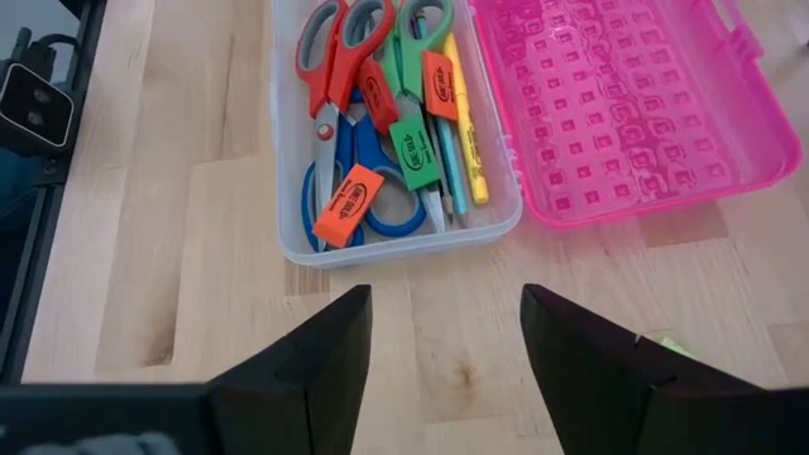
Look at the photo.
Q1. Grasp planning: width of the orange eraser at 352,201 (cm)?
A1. 2.0 cm

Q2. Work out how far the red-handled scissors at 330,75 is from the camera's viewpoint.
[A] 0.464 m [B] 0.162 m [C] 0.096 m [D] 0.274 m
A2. [D] 0.274 m

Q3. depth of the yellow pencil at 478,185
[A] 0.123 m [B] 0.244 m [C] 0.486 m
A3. [B] 0.244 m

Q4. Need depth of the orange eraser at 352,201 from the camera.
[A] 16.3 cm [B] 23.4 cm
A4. [B] 23.4 cm

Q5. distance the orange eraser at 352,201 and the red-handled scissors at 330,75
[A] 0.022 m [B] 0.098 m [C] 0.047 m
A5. [B] 0.098 m

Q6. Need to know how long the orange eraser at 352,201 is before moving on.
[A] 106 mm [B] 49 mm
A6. [B] 49 mm

